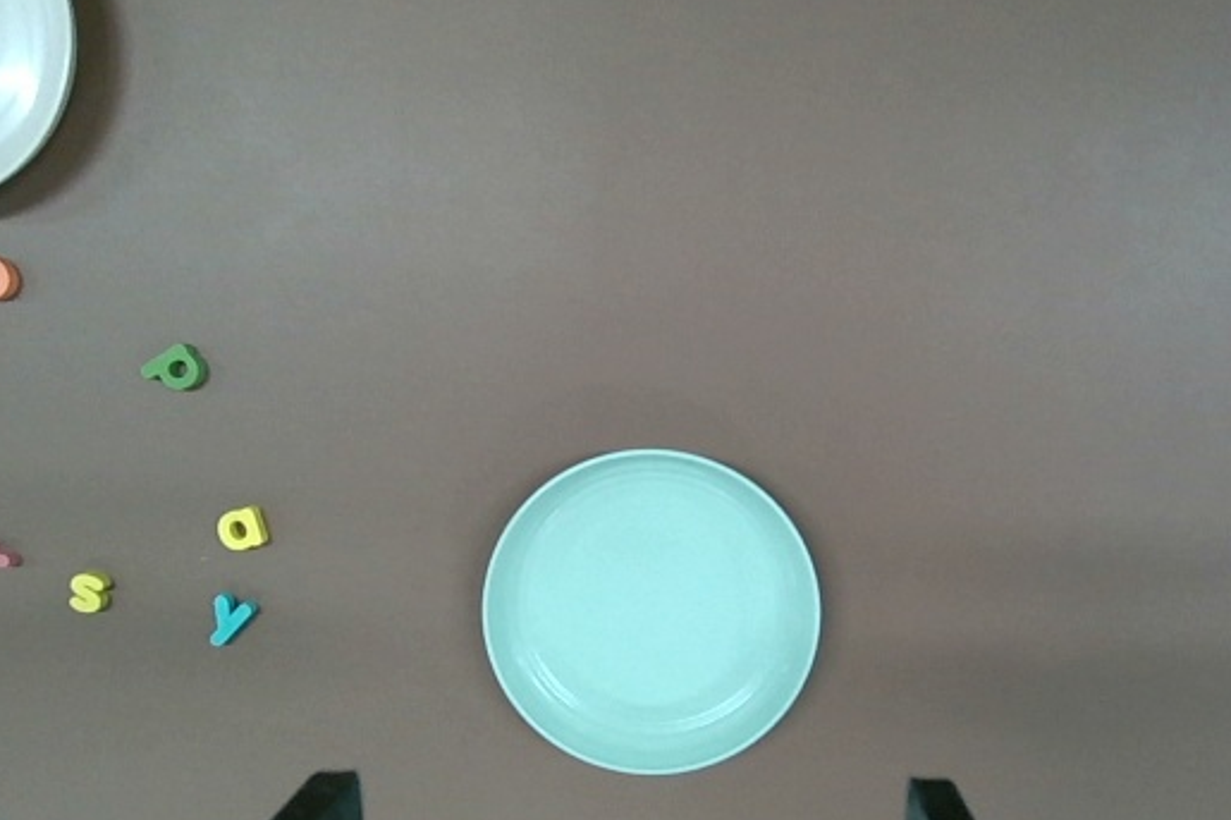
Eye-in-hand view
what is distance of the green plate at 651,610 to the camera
563 mm

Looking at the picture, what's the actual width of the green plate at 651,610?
200 mm

